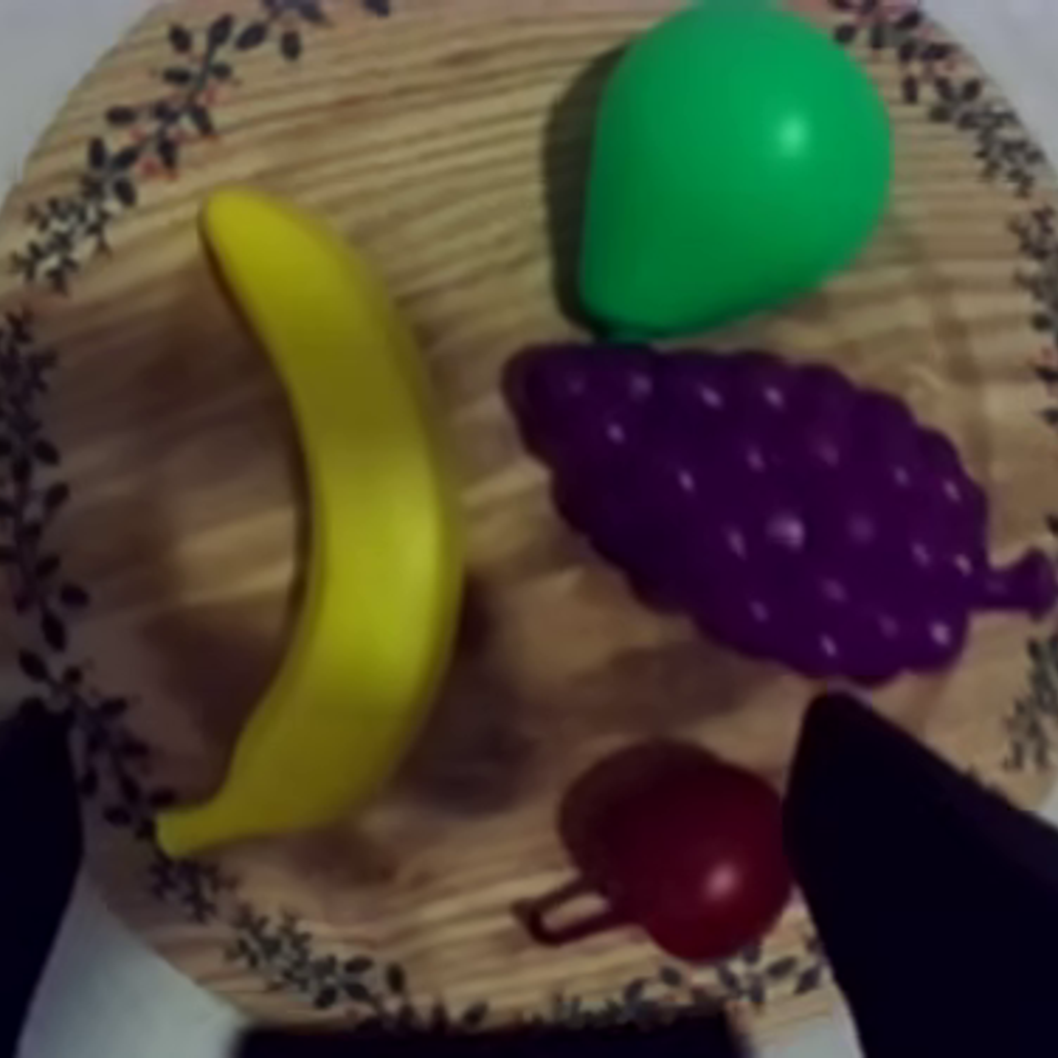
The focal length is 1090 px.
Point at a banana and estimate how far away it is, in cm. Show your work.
Location: (347, 704)
Edge pixels: (300, 829), (344, 242)
Apparent size = √((344 - 300)² + (829 - 242)²) = 589 px
Physical size ≈ 13.6 cm
Distance = focal length · physical size / apparent size = 1090 · 13.6 / 589 = 25.2 cm
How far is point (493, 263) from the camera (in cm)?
26.8
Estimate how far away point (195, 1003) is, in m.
0.279
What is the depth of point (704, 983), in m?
0.281
